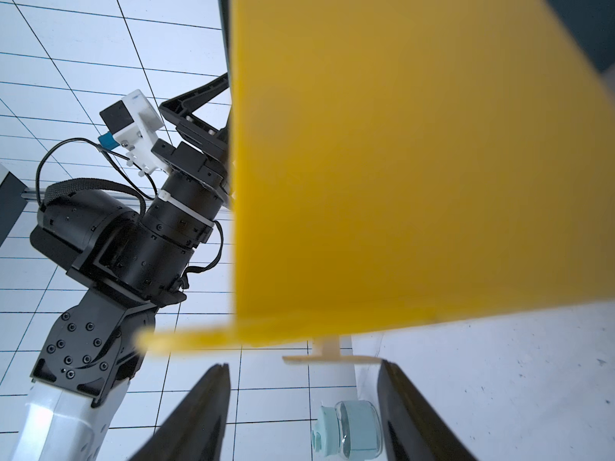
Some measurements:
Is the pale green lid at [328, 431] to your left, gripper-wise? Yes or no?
no

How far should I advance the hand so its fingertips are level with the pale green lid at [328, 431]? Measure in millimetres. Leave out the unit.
194

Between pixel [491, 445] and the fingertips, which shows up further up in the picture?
the fingertips

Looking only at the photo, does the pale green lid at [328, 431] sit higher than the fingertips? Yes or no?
no

